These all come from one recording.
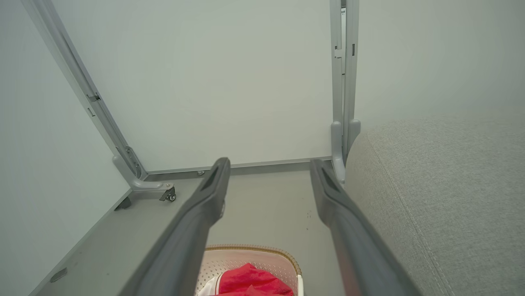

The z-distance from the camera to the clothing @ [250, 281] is 471 millimeters.
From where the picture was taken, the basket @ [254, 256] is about 483 millimeters away.
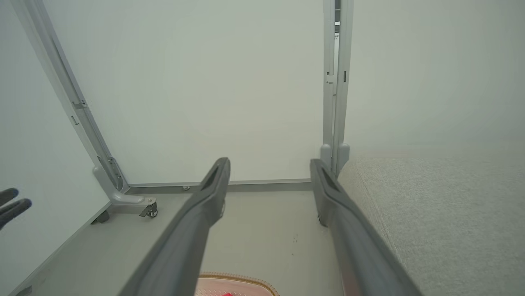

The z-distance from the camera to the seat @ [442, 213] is 285 millimeters.
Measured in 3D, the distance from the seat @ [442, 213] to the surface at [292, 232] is 499 millimeters.
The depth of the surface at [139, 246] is 740 millimeters.
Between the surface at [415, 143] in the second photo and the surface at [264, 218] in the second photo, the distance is 629 millimeters.
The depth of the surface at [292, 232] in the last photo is 711 millimeters.
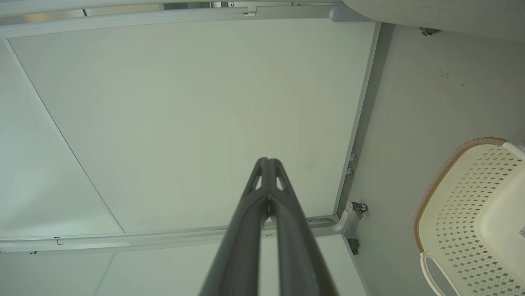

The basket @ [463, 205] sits 408 millimeters from the camera.
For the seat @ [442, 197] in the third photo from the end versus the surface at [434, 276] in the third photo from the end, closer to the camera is the surface at [434, 276] in the third photo from the end.
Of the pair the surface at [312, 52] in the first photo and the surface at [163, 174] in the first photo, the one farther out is the surface at [163, 174] in the first photo.
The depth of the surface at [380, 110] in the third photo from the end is 729 millimeters.
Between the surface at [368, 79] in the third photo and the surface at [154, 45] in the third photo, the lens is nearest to the surface at [154, 45] in the third photo.
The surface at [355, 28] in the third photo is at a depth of 645 millimeters.
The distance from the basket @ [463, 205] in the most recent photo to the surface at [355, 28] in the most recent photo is 573 millimeters.
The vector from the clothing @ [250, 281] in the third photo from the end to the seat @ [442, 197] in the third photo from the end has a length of 425 millimeters.
